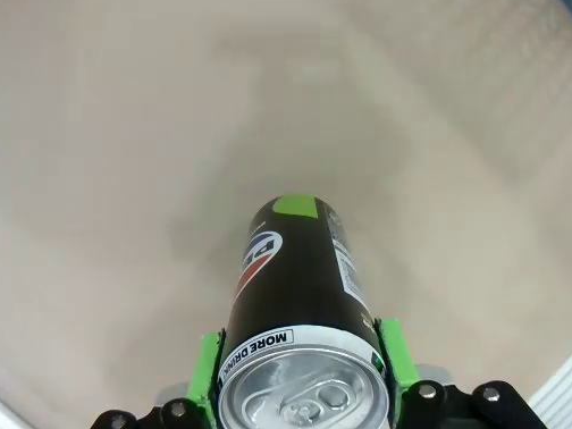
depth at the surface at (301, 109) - 9.7 inches
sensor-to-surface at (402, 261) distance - 10.6 inches
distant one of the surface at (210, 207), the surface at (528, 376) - the surface at (528, 376)
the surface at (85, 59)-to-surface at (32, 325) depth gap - 1.5 inches
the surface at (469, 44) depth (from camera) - 9.4 inches
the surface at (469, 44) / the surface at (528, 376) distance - 11.0 inches
